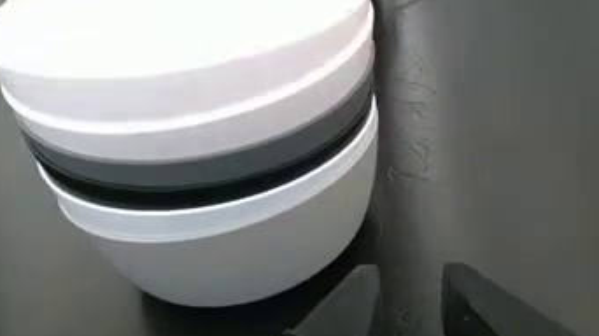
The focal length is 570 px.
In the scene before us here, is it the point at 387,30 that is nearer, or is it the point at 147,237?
the point at 147,237

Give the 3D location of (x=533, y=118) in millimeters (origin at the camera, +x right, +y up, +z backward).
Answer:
(145, 31, -342)

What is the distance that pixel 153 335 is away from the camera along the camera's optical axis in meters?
0.266

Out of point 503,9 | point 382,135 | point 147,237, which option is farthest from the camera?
point 503,9

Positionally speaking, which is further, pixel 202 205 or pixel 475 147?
pixel 475 147

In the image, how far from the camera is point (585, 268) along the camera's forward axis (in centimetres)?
23.8

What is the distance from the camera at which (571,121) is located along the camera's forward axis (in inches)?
12.98

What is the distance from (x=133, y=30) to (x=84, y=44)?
1.8 centimetres

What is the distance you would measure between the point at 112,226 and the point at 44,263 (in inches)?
5.21

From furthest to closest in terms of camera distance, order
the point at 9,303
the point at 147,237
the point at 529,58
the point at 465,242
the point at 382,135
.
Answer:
the point at 529,58, the point at 382,135, the point at 9,303, the point at 465,242, the point at 147,237

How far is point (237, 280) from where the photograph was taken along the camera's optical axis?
0.238 meters

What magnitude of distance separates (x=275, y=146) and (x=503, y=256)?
125 mm

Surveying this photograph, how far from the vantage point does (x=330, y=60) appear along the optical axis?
8.02 inches

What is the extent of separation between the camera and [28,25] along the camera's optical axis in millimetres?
228

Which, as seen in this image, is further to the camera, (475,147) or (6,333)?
(475,147)

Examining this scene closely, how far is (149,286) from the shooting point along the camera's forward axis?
0.252 metres

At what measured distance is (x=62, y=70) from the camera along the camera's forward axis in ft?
0.632

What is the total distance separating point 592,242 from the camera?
0.249m

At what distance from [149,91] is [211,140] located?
24 millimetres

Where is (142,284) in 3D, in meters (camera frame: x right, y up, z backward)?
(-0.067, -0.051, -0.253)

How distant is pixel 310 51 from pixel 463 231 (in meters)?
0.131

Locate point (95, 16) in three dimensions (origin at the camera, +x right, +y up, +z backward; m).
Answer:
(-0.078, 0.058, -0.232)
